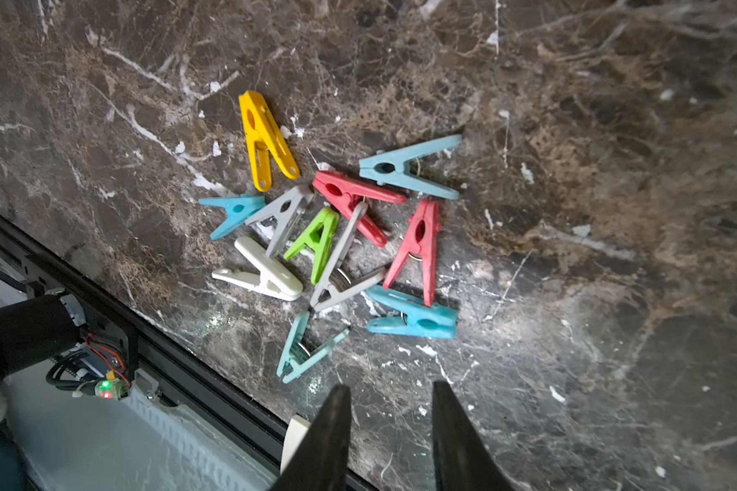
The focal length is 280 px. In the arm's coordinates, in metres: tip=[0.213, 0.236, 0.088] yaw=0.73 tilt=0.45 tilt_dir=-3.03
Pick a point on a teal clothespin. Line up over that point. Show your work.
Teal clothespin: pixel (429, 322)
Going straight down, the gripper lands at: (436, 309)
Offset right in the picture ≈ -0.005 m
Offset up in the picture ≈ -0.010 m
Picture right, in the arm's axes = (cos(yaw), sin(yaw)) = (cos(0.73), sin(0.73)) = (0.745, 0.667)
Picture up, in the arm's axes = (-sin(yaw), cos(yaw)) = (-0.667, 0.745)
Move = offset right × picture right + offset up × picture up = -0.005 × (0.745, 0.667) + (-0.010) × (-0.667, 0.745) = (0.003, -0.011) m
Target = tip + move = (0.213, 0.236) + (0.003, -0.011) = (0.216, 0.225) m
Length of the move = √(0.003² + (-0.011)²) = 0.011 m
Lined up to begin with (within 0.02 m)? 0.011 < 0.02, so yes
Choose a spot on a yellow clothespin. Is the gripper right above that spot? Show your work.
Yellow clothespin: pixel (264, 138)
Going straight down, the gripper lands at: (436, 309)
Offset right in the picture ≈ -0.110 m
Offset up in the picture ≈ 0.089 m
Picture right, in the arm's axes = (cos(yaw), sin(yaw)) = (cos(0.73), sin(0.73)) = (0.745, 0.667)
Picture up, in the arm's axes = (-sin(yaw), cos(yaw)) = (-0.667, 0.745)
Move = offset right × picture right + offset up × picture up = -0.110 × (0.745, 0.667) + 0.089 × (-0.667, 0.745) = (-0.141, -0.007) m
Target = tip + move = (0.213, 0.236) + (-0.141, -0.007) = (0.072, 0.229) m
Length of the move = √((-0.141)² + (-0.007)²) = 0.141 m
Lined up (within 0.02 m)? 0.141 ≥ 0.02, so no
